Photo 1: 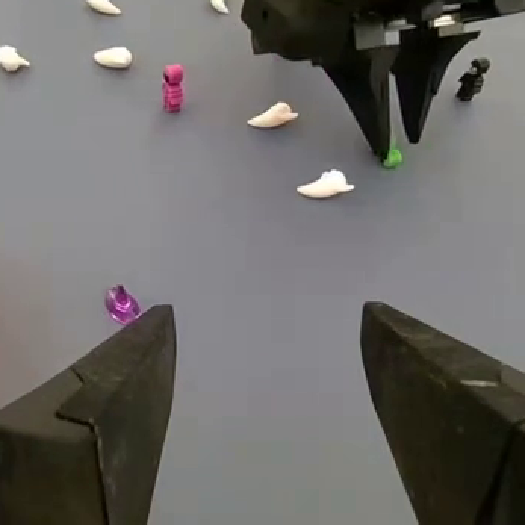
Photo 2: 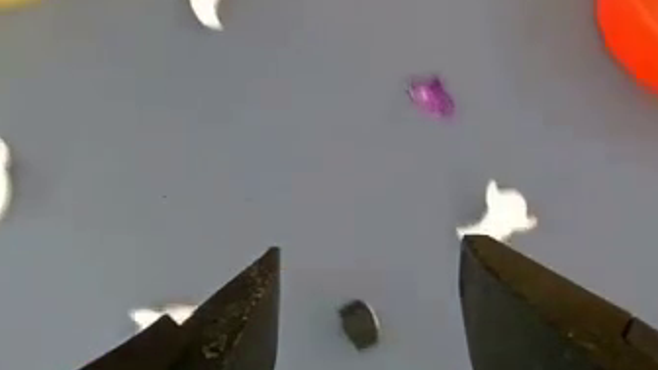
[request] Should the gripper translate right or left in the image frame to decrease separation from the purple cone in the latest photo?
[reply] right
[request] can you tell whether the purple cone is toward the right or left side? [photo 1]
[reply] left
